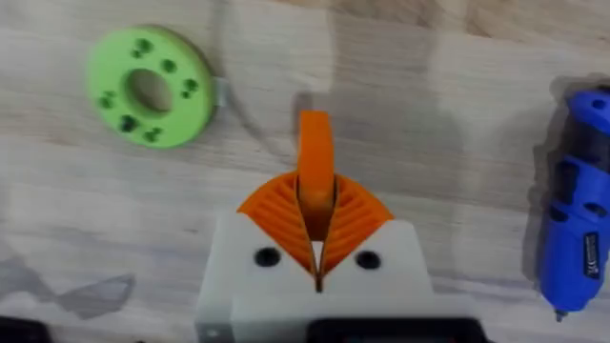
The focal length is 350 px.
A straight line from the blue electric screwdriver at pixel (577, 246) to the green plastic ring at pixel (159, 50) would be 35 cm long.
